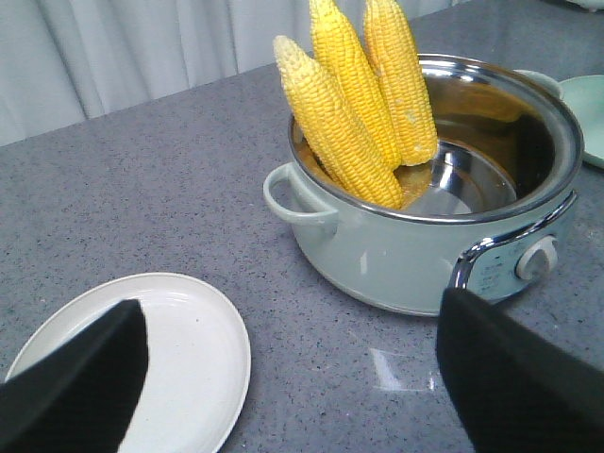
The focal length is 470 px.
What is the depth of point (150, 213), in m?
0.541
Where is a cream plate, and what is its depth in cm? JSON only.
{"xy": [583, 92], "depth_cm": 62.3}
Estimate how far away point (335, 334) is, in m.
0.414
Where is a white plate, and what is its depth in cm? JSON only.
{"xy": [190, 406], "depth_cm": 36.8}
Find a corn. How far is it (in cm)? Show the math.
Location: (336, 134)
Edge pixels: (307, 140), (353, 112)
Size in the image = √((353 - 307)² + (140 - 112)²) = 54 px
Physical size ≈ 4.4 cm
Depth = focal length · physical size / size in the image = 470 · 4.4 / 54 = 38.3 cm
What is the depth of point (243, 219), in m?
0.524
